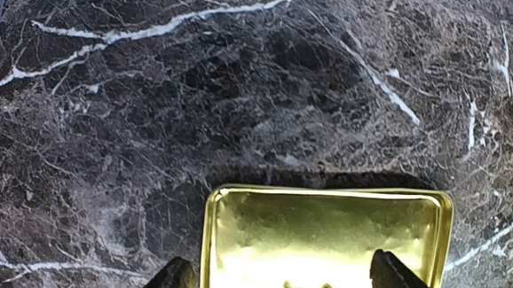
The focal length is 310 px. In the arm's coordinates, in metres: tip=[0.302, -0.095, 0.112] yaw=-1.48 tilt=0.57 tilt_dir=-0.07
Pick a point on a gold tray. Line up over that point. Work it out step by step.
Gold tray: at (271, 237)
Spot straight below the gripper: (267, 214)
Error right in the picture ≈ 0.002 m
Error up in the picture ≈ -0.016 m
Picture right, in the arm's axes = (cos(yaw), sin(yaw)) = (cos(-1.48), sin(-1.48)) = (0.091, -0.996)
Picture up, in the arm's axes = (-sin(yaw), cos(yaw)) = (0.996, 0.091)
Move = error right * picture right + error up * picture up = 0.002 * (0.091, -0.996) + (-0.016) * (0.996, 0.091) = (-0.016, -0.003) m
New position = tip + move = (0.302, -0.095) + (-0.016, -0.003) = (0.286, -0.098) m
Length of the move = sqrt((-0.016)^2 + (-0.003)^2) = 0.016 m
Lined up already (within 0.02 m)? 0.016 < 0.02, so yes
